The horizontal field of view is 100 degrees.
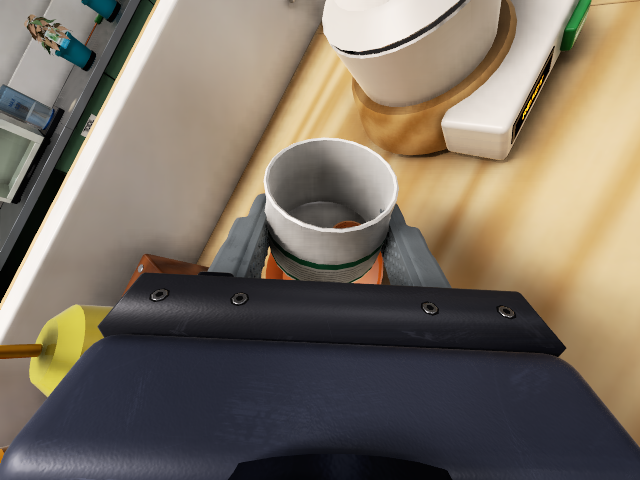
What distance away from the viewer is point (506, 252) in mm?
215

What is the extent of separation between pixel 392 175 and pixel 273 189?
0.06 meters

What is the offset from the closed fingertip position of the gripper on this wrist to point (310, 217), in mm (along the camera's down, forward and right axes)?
(2, 13, -10)

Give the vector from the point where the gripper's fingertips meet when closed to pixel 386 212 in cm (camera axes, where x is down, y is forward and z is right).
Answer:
(0.5, -4.9, 2.4)

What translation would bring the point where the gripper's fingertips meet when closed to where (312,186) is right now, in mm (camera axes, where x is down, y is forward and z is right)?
(-17, 7, -8)

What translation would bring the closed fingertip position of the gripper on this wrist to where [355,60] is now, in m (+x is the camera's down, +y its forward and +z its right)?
(-0.116, 0.038, 0.023)

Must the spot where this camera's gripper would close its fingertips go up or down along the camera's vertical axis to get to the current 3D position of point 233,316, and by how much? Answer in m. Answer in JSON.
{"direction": "down", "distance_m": 0.036}

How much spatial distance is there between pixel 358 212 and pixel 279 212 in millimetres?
78

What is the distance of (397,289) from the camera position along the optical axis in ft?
0.26

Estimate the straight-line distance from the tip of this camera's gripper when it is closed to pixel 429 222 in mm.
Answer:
133

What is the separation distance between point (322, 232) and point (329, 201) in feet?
0.26

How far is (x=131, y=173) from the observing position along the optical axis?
0.31 metres

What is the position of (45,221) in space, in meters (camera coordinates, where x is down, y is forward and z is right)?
(-0.021, 0.314, -0.318)

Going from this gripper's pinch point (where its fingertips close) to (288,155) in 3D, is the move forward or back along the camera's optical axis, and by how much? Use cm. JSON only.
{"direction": "back", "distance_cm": 2.5}

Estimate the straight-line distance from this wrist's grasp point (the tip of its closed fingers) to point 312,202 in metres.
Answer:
0.02

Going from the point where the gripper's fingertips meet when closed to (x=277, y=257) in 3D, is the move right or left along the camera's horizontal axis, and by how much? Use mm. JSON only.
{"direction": "left", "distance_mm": 26}

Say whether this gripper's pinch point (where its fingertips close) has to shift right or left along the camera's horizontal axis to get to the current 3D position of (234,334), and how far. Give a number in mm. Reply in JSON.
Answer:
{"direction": "left", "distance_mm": 23}

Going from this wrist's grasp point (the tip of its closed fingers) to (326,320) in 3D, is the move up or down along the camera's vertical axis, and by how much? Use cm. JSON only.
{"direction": "down", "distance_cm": 3.7}

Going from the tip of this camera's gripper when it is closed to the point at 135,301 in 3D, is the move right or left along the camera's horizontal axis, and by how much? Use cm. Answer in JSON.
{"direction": "left", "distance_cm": 5.0}

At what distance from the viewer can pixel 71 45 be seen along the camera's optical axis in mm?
1183
